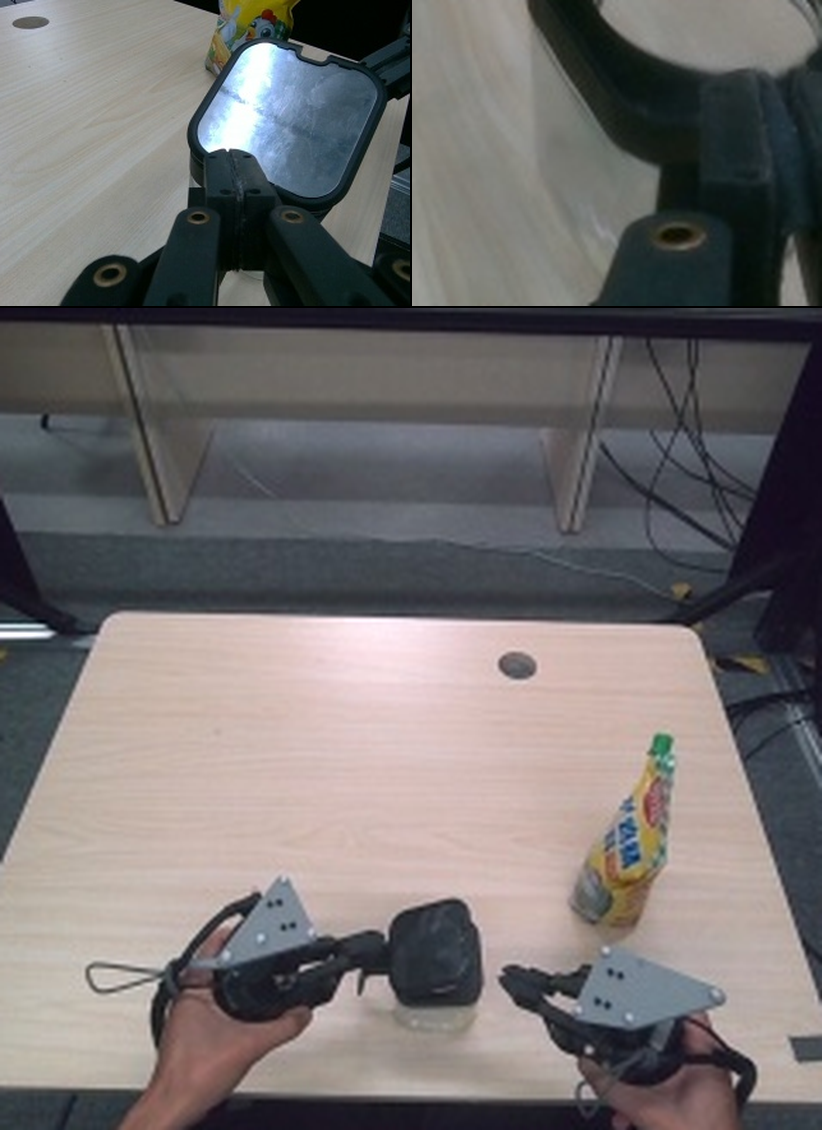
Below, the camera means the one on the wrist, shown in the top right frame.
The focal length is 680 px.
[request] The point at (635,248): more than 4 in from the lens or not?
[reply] No.
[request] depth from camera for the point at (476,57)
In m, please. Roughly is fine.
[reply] The camera is 0.25 m from the point at (476,57).
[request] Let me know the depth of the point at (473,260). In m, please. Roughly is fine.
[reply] Roughly 0.20 m.
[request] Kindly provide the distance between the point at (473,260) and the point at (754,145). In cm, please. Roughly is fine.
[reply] approx 14 cm
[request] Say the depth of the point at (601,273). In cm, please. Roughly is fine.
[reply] Approximately 20 cm.
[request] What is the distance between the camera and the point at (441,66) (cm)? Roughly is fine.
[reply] It's about 25 cm away.
